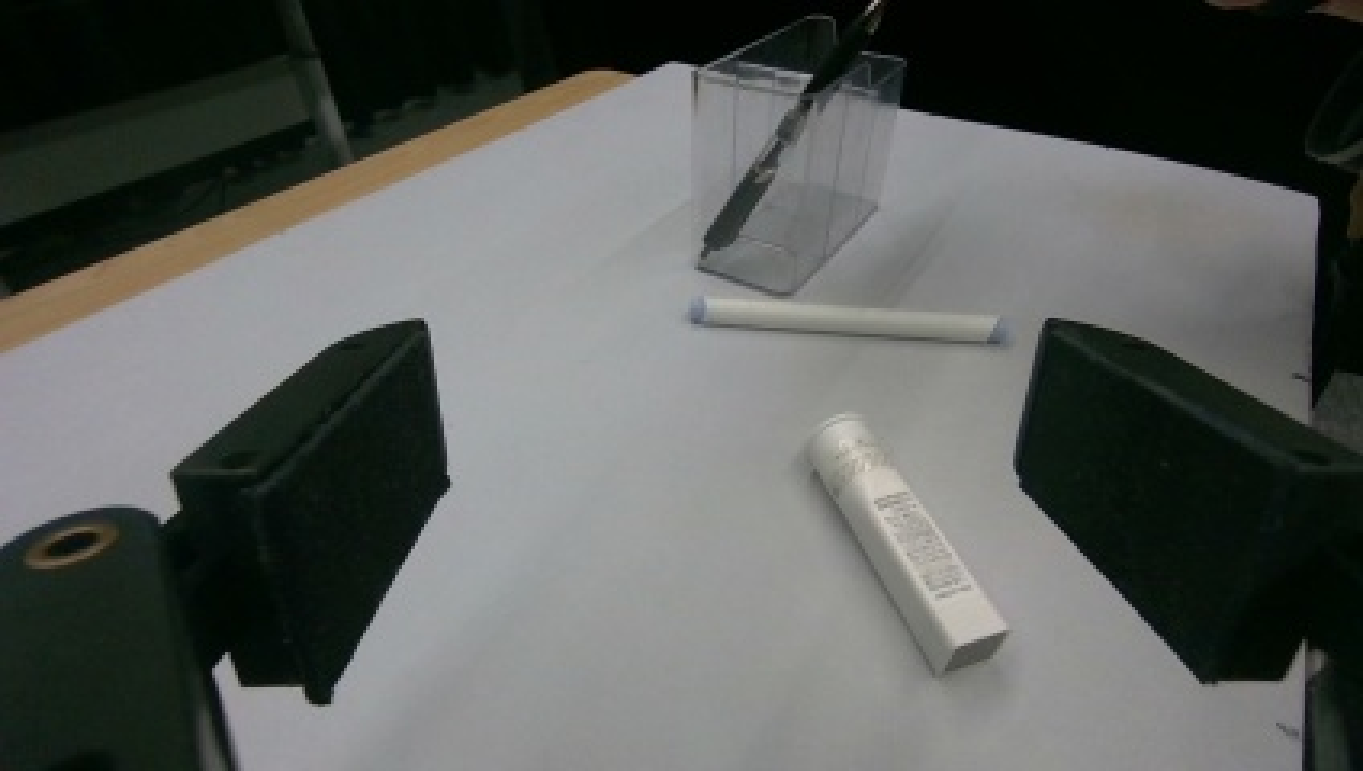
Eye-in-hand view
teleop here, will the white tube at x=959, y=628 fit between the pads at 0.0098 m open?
No
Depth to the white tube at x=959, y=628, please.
0.195 m
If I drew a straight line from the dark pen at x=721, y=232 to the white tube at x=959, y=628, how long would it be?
0.224 m
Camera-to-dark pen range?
0.355 m
